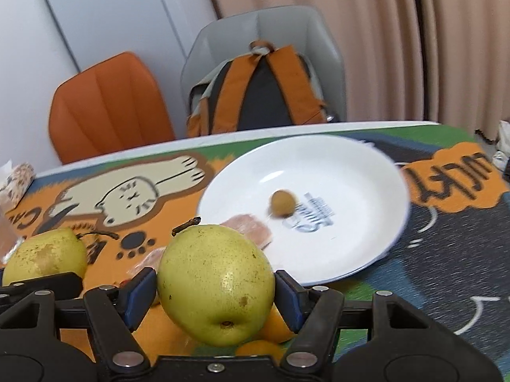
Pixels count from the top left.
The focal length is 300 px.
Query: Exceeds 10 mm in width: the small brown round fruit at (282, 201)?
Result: Yes
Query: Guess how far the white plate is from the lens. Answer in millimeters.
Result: 273
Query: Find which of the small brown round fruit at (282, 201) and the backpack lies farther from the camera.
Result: backpack
